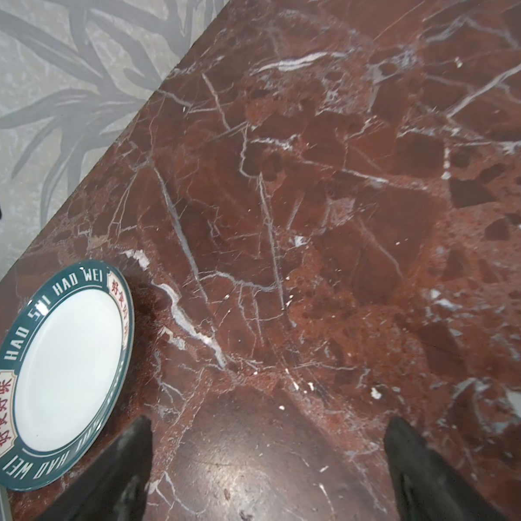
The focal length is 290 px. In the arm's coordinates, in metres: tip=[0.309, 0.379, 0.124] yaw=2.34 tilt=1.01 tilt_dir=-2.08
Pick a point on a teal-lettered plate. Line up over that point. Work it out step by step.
Teal-lettered plate: pixel (60, 366)
Going straight down, the gripper lands at: (341, 428)
Gap right in the image ≈ -0.285 m
Gap up in the image ≈ 0.052 m
Image right, in the arm's axes = (cos(yaw), sin(yaw)) = (cos(2.34), sin(2.34)) = (-0.696, 0.718)
Image up, in the arm's axes = (-sin(yaw), cos(yaw)) = (-0.718, -0.696)
Move = gap right × image right + gap up × image up = -0.285 × (-0.696, 0.718) + 0.052 × (-0.718, -0.696) = (0.161, -0.241) m
Goal = tip + move = (0.309, 0.379) + (0.161, -0.241) = (0.470, 0.138) m
Length of the move = √(0.161² + (-0.241)²) = 0.290 m
Already lined up (within 0.02 m)? 0.290 ≥ 0.02, so no
